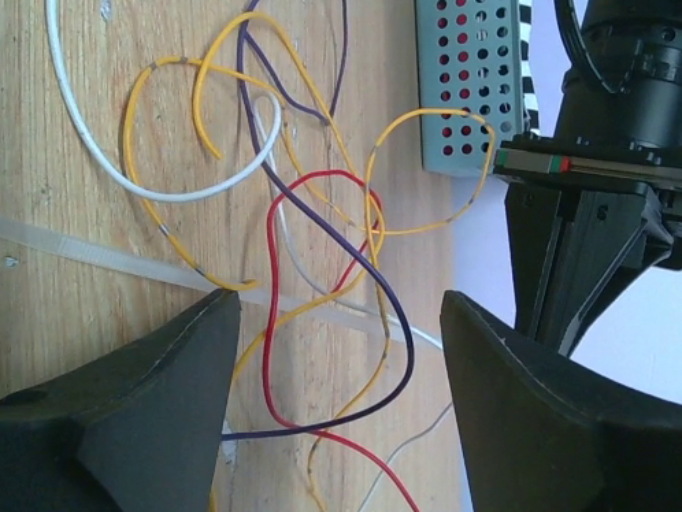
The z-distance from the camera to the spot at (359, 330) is 29.2 cm.
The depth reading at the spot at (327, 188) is 25.3 cm.
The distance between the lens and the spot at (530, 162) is 21.8 cm.
